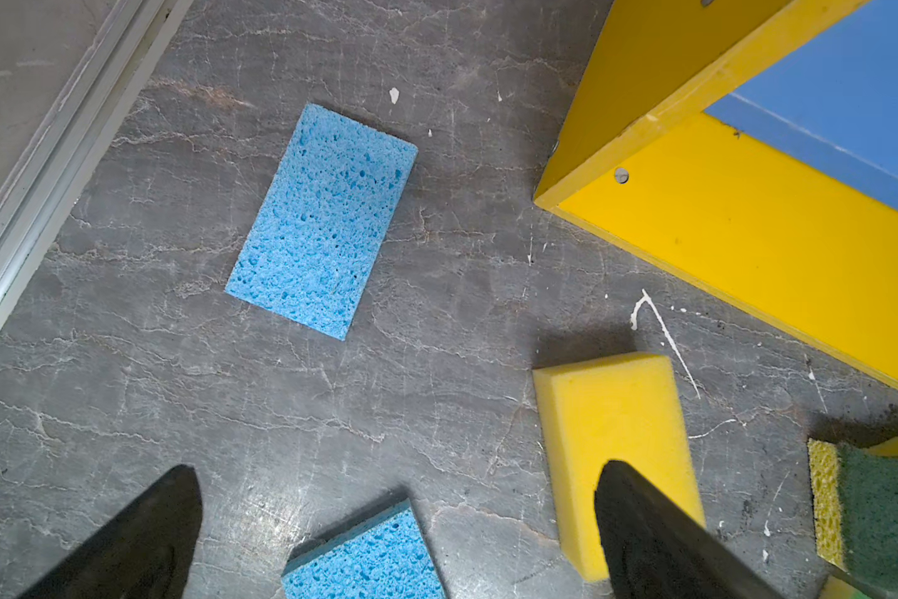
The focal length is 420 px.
- With x increasing rightward, is the step dx from the image centre to the blue sponge at [311, 247] positive?
A: yes B: no
- B
- If a vertical line is drawn on the image halfway between the blue sponge at [311, 247] and the yellow sponge at [608, 401], is the yellow sponge at [608, 401] to its left or right?
A: right B: left
- A
- If this picture were projected onto a screen, which side would the yellow sponge at [608, 401] be on for the audience in front: left or right?
A: left B: right
- B
